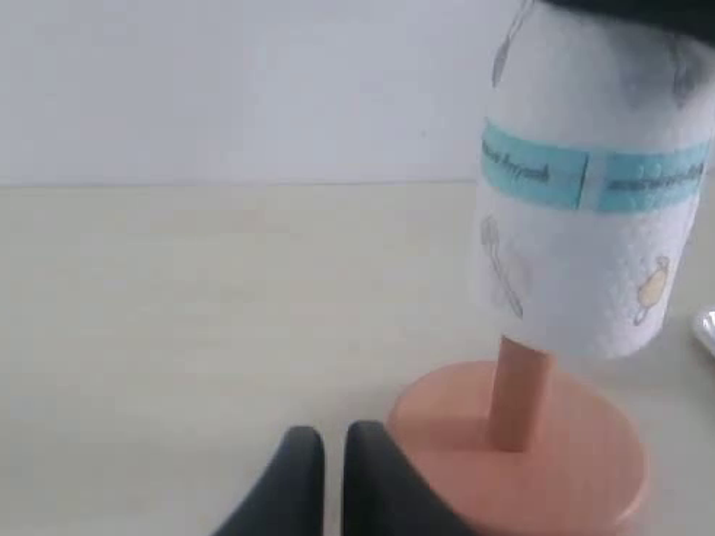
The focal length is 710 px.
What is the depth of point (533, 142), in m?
0.229
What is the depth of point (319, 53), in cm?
61.3
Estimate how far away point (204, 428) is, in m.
0.396
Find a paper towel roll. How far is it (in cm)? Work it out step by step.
Pixel: (603, 112)
Opposite edges: (482, 158), (693, 214)
Size in the image = sqrt((693 - 482)**2 + (214 - 158)**2) = 218 px
True size ~ 7.2 cm
Depth = focal length * true size / size in the image = 710 * 7.2 / 218 = 23.4 cm
